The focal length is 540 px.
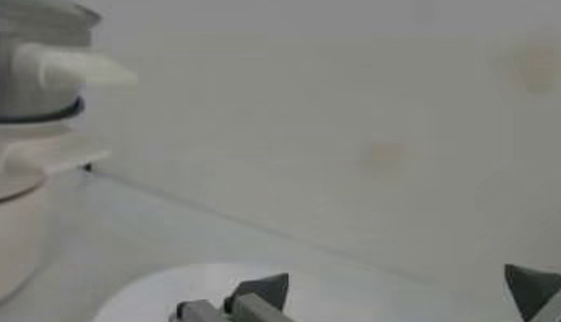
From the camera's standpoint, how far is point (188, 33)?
0.703 metres

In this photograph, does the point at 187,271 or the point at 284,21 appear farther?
the point at 284,21

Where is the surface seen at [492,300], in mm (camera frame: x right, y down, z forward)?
(285, 189, 684)

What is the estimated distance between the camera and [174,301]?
0.469 metres

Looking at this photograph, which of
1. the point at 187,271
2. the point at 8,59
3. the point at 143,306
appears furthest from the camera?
the point at 187,271

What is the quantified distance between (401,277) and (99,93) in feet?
1.495

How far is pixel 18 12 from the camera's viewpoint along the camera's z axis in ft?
1.116

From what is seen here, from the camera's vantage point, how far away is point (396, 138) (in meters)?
0.673

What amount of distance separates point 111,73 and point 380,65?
14.67 inches

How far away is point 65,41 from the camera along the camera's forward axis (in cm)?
37.8

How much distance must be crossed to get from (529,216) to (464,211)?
8.7 centimetres

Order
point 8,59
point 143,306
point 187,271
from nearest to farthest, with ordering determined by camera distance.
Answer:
point 8,59, point 143,306, point 187,271

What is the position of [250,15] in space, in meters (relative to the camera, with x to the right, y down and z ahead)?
(-0.034, -0.182, 0.683)

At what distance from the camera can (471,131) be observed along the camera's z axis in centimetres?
65.6

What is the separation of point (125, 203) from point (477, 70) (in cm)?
46.1

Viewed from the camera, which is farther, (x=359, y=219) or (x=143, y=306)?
(x=359, y=219)

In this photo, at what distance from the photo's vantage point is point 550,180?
64.9 centimetres

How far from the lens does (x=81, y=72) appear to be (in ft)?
1.150

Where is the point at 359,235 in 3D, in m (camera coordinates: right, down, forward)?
(0.106, 0.099, 0.703)

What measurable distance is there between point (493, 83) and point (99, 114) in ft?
1.659

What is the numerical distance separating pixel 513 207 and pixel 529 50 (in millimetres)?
204

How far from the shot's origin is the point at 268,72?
0.689m

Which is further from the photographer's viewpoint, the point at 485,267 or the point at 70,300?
the point at 485,267
